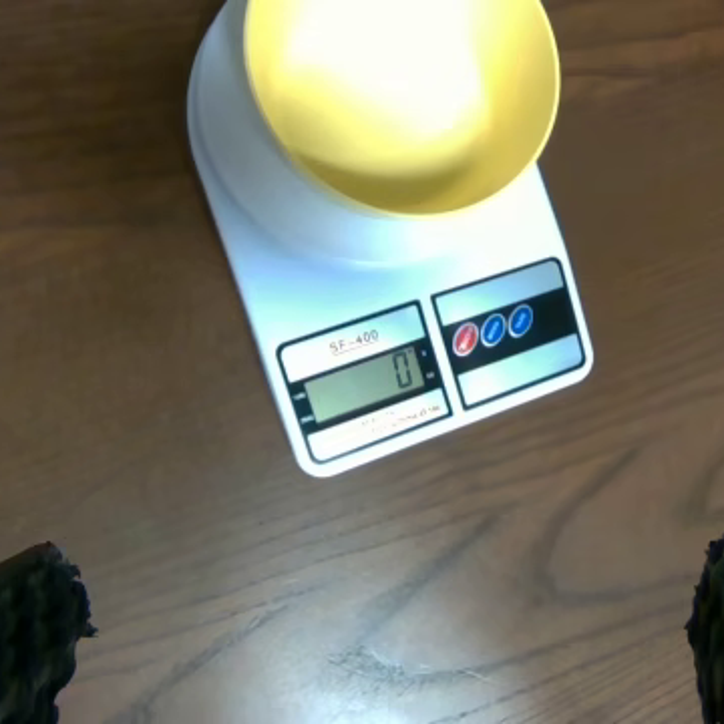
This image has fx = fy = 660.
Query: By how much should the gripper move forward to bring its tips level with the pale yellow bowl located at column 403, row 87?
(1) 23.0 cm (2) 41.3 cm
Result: (1) 23.0 cm
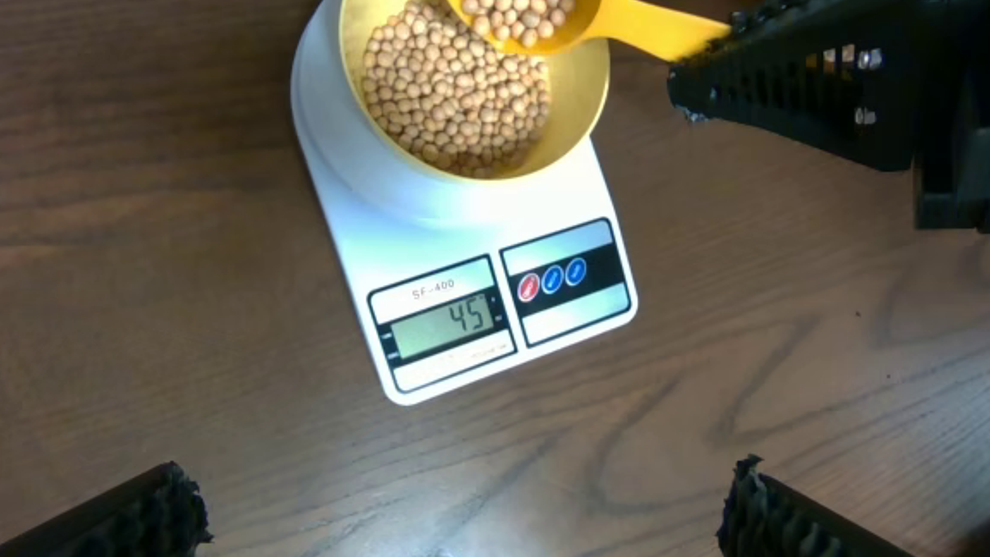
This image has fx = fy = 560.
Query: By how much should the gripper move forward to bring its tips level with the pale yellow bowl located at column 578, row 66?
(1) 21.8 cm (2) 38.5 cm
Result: (1) 21.8 cm
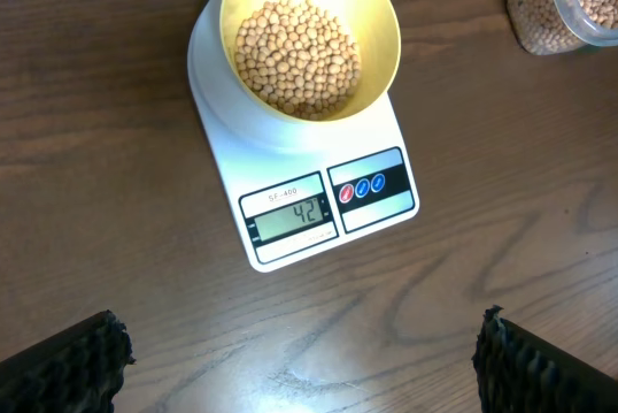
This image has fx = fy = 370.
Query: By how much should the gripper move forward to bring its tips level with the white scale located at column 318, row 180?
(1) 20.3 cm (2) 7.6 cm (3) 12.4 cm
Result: (1) 20.3 cm
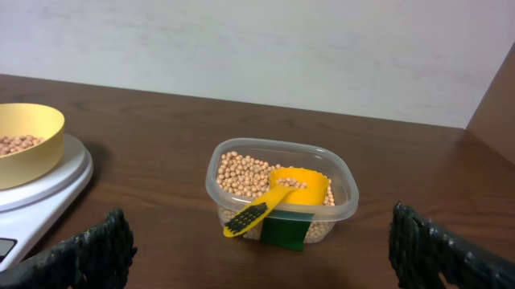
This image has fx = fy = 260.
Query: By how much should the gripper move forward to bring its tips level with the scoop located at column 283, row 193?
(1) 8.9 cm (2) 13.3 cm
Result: (2) 13.3 cm
